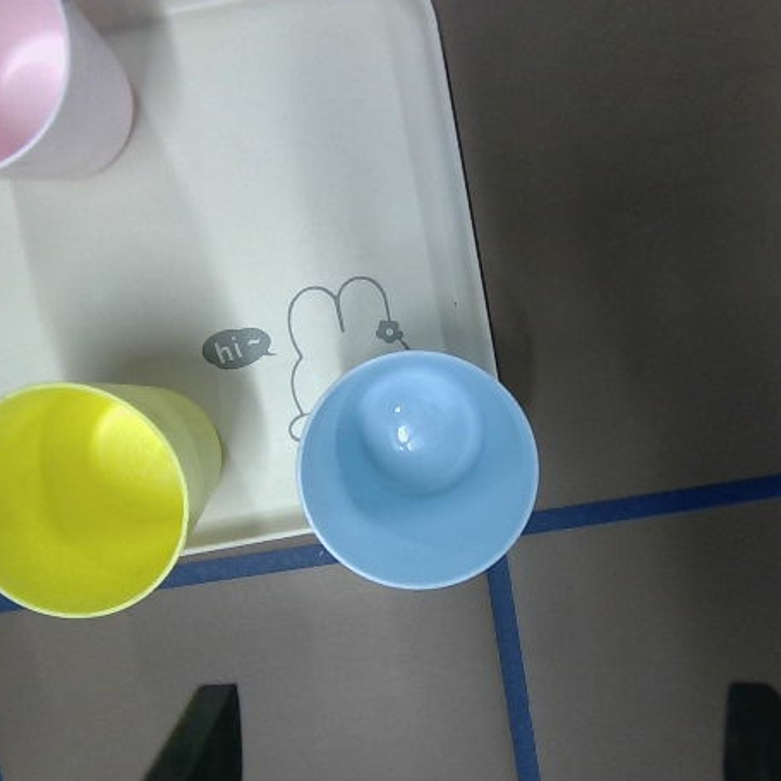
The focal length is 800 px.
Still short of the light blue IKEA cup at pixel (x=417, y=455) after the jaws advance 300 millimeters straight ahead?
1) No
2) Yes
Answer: 1
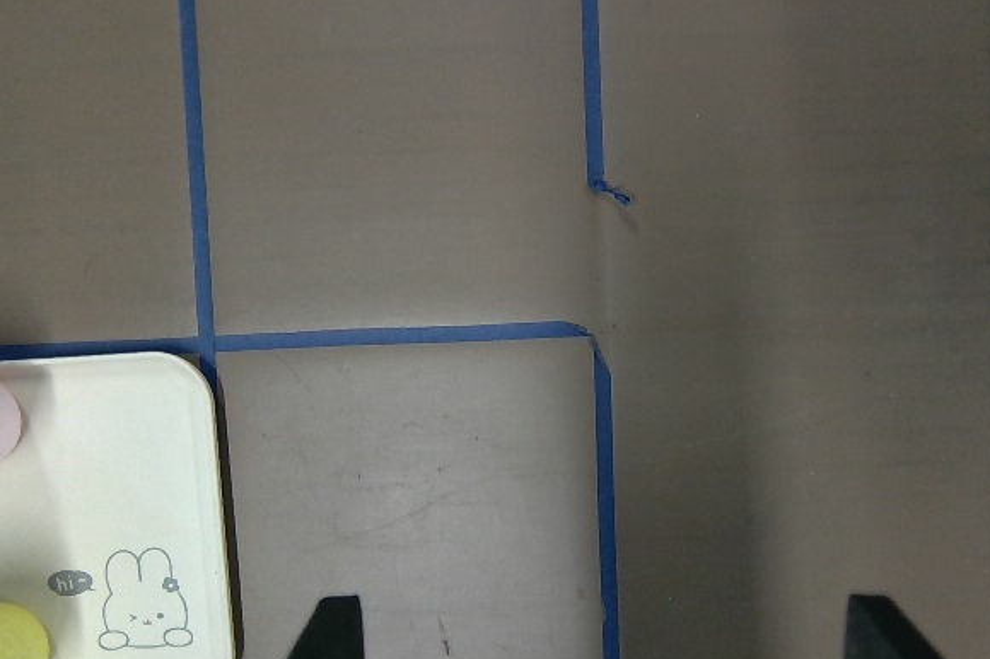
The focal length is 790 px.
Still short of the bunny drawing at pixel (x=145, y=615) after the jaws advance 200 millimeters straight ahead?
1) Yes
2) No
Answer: 1
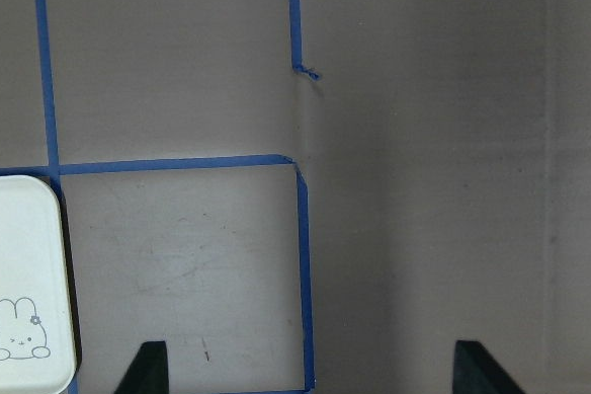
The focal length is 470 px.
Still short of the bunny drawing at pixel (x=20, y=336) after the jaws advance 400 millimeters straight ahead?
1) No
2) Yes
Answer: 1
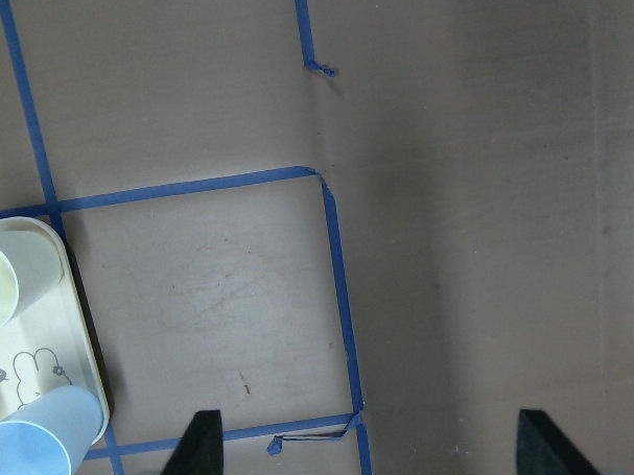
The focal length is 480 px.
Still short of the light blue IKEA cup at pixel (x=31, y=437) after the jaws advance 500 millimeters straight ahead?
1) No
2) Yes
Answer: 1
